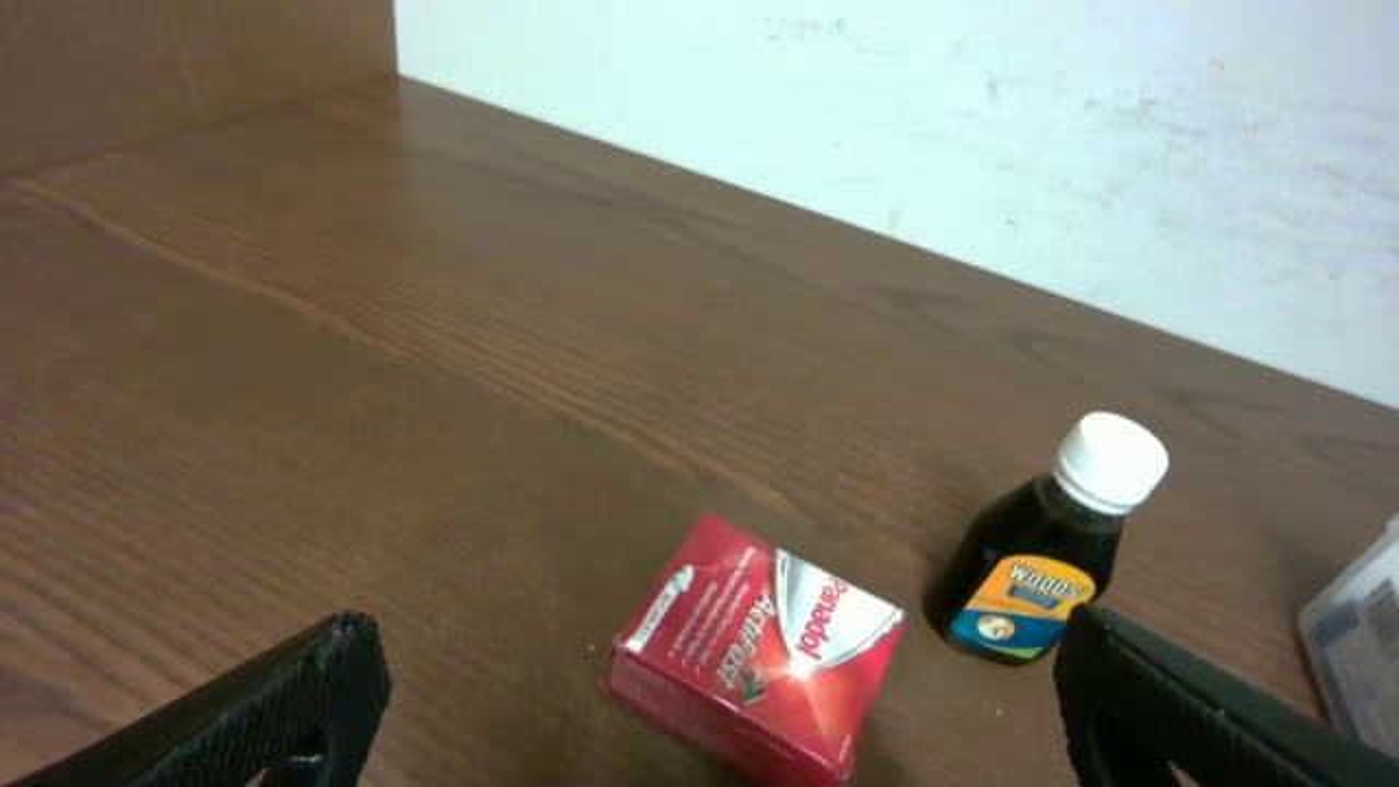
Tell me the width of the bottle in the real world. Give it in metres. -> 0.047 m
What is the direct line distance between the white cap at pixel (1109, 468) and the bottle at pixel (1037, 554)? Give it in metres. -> 0.042 m
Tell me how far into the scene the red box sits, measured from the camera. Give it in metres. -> 0.241 m
